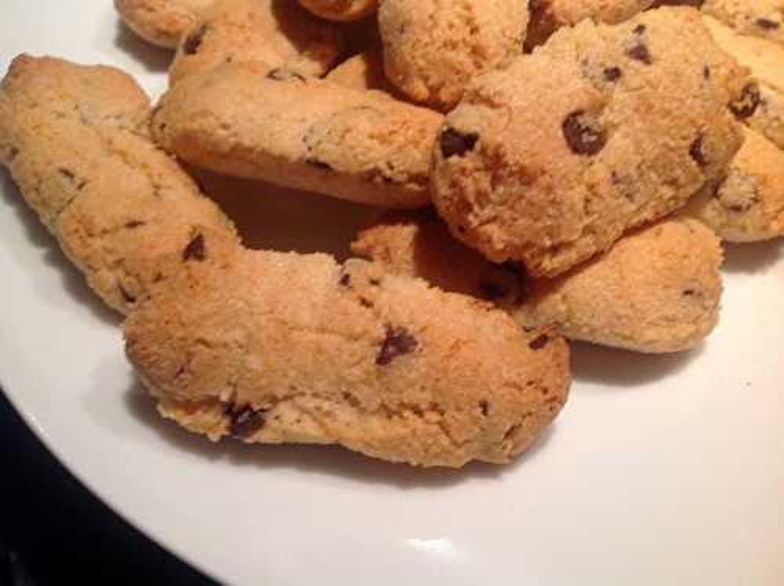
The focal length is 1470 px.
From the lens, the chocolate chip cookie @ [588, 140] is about 28.2 centimeters away.
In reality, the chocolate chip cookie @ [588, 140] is 3.9 centimeters wide.
